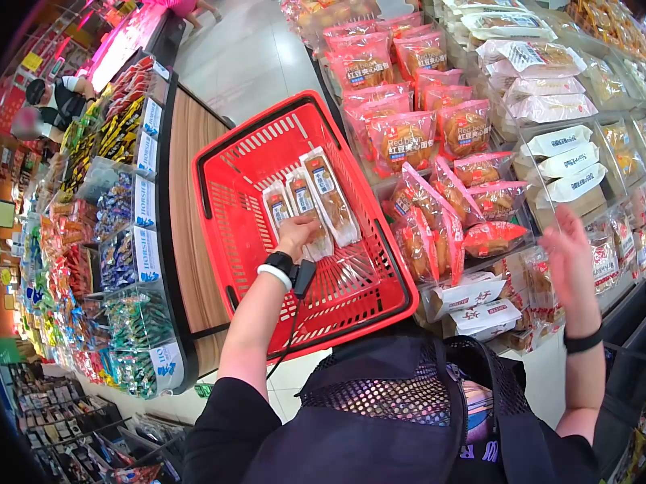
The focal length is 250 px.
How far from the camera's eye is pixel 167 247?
74.9cm

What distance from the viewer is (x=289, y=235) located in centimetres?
47.7

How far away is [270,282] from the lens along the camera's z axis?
1.350 feet

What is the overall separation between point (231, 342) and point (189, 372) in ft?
1.903

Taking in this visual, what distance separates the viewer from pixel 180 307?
0.735 meters

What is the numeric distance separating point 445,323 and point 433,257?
0.169 m

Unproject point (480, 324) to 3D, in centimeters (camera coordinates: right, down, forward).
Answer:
(24.1, 13.1, 31.4)

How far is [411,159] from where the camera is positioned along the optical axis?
431 mm

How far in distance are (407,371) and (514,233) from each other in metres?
0.312

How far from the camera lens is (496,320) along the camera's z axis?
30.9 cm

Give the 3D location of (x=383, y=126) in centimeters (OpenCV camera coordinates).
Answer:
(9.9, -19.5, 37.6)

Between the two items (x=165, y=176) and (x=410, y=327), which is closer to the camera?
(x=410, y=327)

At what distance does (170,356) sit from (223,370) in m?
0.537

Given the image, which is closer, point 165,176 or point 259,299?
point 259,299

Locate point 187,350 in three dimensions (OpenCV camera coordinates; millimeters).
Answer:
(-462, 365, 691)

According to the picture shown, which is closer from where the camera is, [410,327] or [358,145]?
[410,327]

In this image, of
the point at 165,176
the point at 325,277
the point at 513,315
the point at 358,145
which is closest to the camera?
the point at 513,315

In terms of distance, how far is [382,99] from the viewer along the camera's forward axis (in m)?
0.414

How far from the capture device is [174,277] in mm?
742

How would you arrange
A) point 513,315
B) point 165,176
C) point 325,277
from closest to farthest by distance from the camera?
point 513,315, point 325,277, point 165,176

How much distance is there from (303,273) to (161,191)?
713mm

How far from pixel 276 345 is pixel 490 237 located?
1.464 ft

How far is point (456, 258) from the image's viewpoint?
1.210 feet
